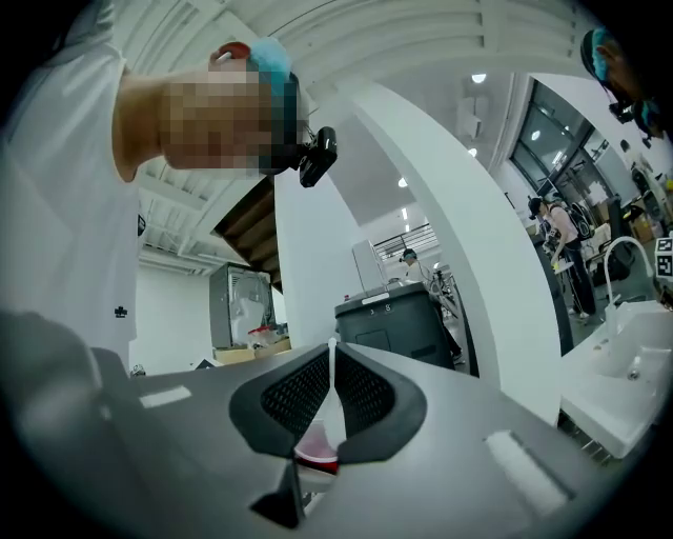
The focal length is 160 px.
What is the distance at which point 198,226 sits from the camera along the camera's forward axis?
1.67m

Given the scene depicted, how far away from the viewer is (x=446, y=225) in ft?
1.38

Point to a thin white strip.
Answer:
(332, 387)

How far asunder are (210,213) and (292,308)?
5.552 ft

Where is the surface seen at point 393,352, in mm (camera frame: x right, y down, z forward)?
(272, 406, 677)

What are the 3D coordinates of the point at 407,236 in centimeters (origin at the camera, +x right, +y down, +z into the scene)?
(247.5, -104.7, 521.3)

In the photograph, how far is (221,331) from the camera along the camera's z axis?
129.5cm

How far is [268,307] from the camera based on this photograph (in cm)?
169.9

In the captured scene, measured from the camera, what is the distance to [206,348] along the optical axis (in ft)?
7.40

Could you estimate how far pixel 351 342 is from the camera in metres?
0.78

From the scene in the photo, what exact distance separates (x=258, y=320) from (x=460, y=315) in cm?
178.1

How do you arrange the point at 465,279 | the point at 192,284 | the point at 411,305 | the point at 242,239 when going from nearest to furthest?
the point at 465,279 < the point at 411,305 < the point at 242,239 < the point at 192,284

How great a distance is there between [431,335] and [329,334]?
632 millimetres

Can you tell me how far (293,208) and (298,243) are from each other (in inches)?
12.52

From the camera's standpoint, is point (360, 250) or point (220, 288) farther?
point (360, 250)

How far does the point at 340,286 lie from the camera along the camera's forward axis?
1.44 m

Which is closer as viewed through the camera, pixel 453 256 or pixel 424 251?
pixel 453 256

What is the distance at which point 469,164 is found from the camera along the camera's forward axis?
37.0 centimetres
